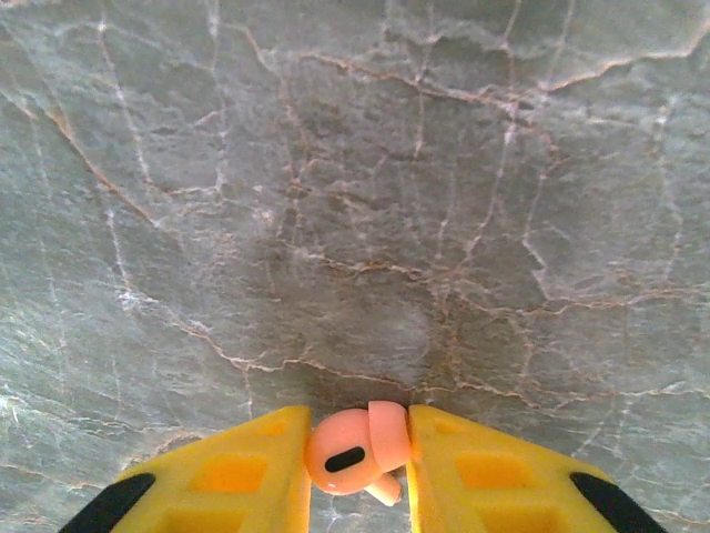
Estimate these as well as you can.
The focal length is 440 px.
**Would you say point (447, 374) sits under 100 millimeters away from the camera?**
Yes

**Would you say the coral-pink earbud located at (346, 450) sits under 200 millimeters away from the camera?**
Yes

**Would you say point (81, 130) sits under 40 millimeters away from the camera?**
No

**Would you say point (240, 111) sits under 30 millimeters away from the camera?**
No

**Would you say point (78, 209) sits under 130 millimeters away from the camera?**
Yes

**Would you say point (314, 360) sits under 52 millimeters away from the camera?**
No

